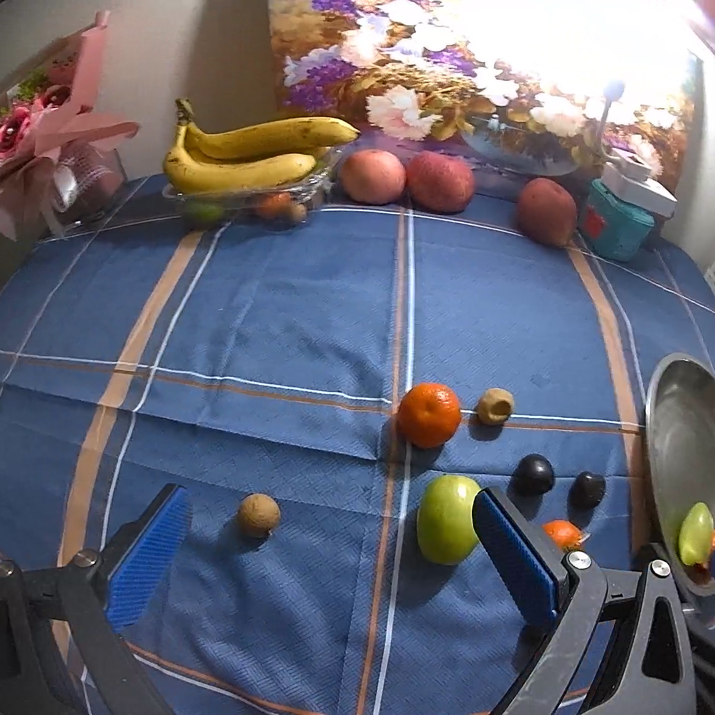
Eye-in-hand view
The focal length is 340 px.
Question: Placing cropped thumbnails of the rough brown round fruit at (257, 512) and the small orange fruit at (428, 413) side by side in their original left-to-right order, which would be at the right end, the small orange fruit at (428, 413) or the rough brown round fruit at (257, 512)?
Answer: the small orange fruit

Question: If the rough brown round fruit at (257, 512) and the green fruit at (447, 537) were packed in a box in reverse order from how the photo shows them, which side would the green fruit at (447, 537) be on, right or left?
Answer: left

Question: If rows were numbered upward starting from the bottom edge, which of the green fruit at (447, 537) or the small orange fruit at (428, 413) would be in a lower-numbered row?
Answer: the green fruit

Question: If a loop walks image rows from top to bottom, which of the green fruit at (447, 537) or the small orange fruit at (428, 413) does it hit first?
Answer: the small orange fruit

